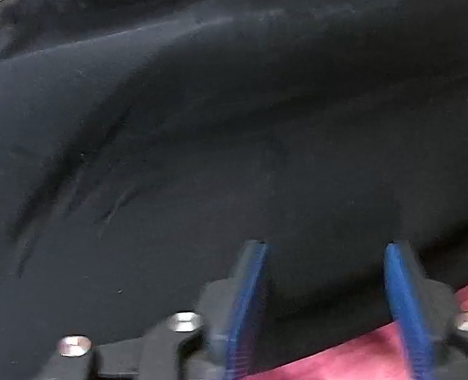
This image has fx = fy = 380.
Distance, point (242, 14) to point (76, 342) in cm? 15.7 centimeters
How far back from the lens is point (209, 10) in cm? 17.6 centimeters
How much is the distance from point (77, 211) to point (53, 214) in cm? 1.2 centimeters
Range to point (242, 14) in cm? 17.2 centimeters
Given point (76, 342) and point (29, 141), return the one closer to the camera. point (76, 342)
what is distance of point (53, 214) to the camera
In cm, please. 15.3 centimeters
